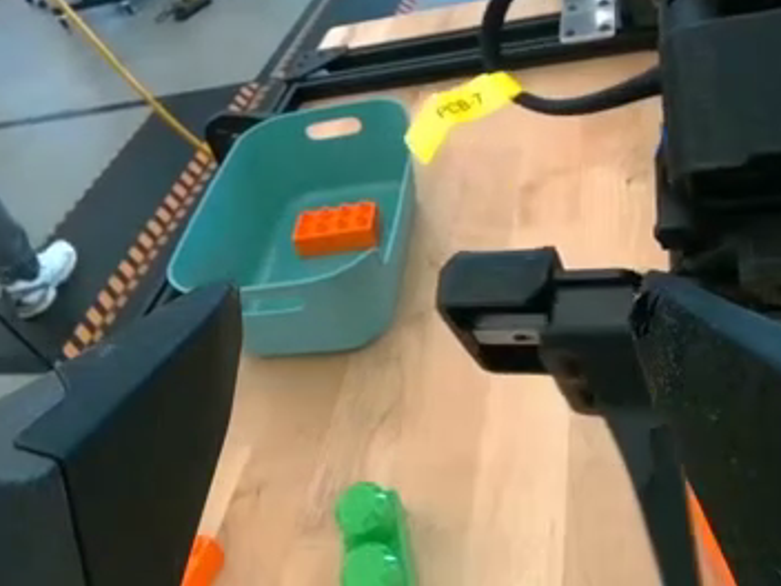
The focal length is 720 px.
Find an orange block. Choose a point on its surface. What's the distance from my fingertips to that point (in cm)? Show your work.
Where the fingertips would meet: pixel (438, 321), depth ≈ 11.0 cm
Orange block: pixel (338, 229), depth ≈ 55.1 cm
Forward = object depth - fingertip depth = 55.1 - 11.0 = 44.1 cm
Right of the fingertips ≈ -3.6 cm
Down from the fingertips ≈ 0.7 cm
Total distance = √(forward² + right² + down²) = √(44.1² + (-3.6)² + 0.7²) = 44.3 cm
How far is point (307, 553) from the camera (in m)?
0.37
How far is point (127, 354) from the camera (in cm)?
7.8
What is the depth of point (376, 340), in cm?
47.5
